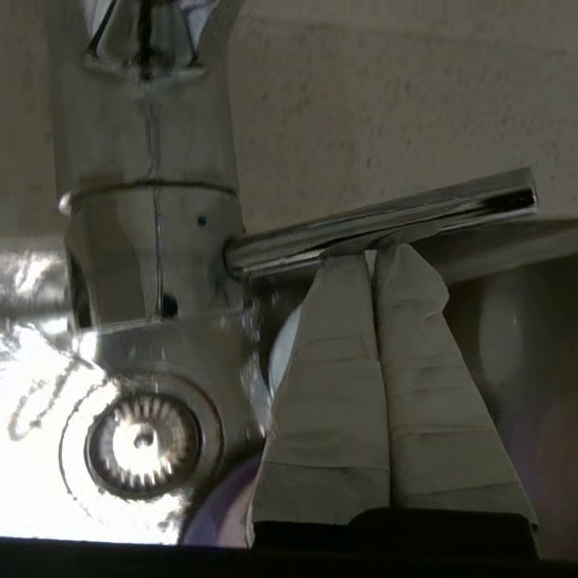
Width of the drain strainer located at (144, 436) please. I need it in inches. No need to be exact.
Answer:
It's about 3 in across.
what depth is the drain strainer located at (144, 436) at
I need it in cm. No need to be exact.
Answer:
Estimated at 39 cm.
